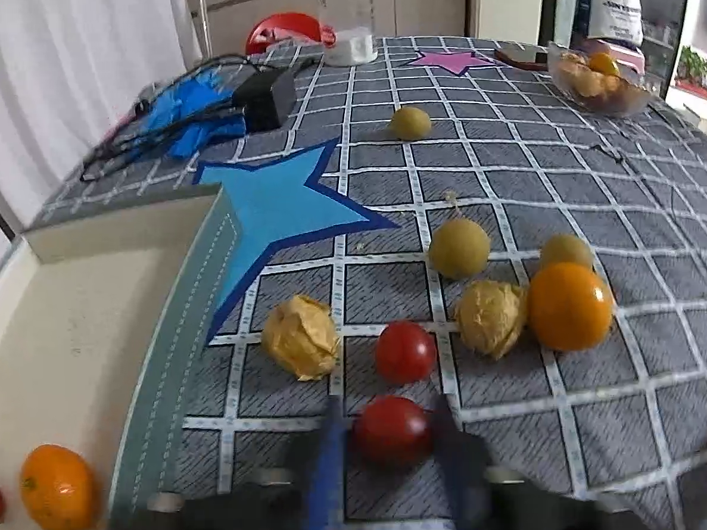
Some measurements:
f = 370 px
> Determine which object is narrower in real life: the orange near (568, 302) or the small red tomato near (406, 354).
The small red tomato.
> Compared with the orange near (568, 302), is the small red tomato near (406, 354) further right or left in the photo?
Left.
